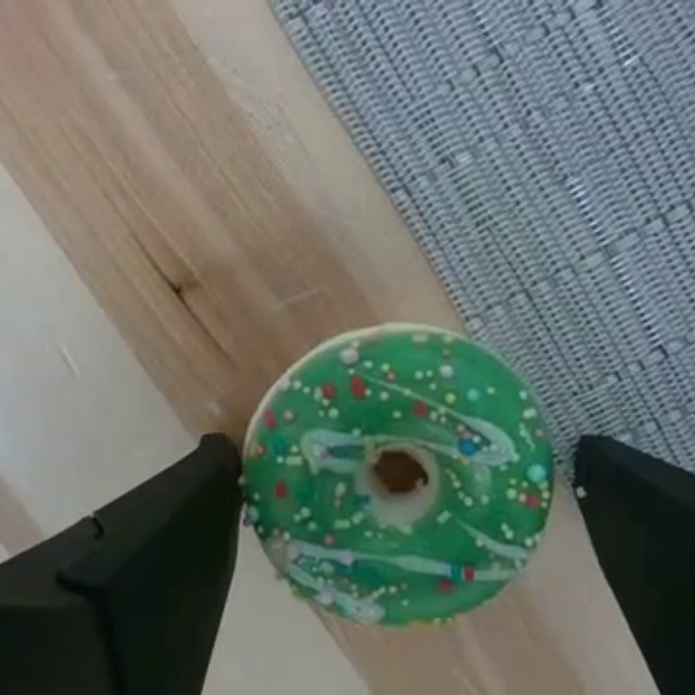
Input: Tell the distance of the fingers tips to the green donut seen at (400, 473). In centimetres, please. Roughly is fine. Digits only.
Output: 1
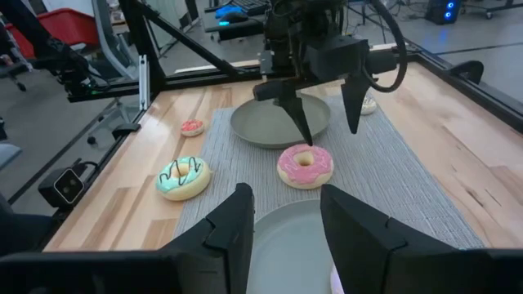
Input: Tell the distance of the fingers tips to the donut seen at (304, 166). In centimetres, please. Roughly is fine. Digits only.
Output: 28
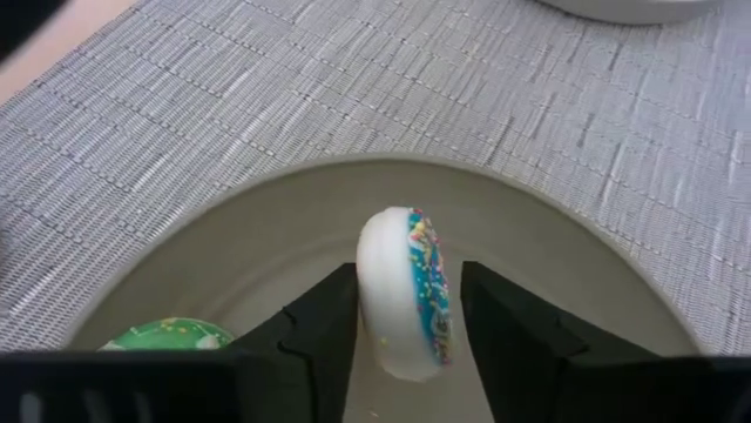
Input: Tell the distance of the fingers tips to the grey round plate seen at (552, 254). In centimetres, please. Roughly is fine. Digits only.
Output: 6
